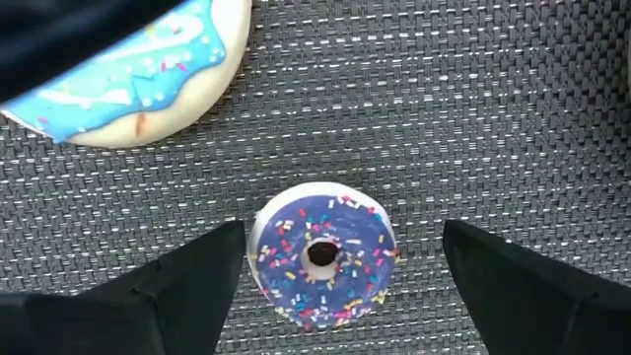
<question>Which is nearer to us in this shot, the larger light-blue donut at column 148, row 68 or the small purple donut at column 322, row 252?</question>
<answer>larger light-blue donut</answer>
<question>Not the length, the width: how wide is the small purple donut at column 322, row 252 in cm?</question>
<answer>4.7</answer>
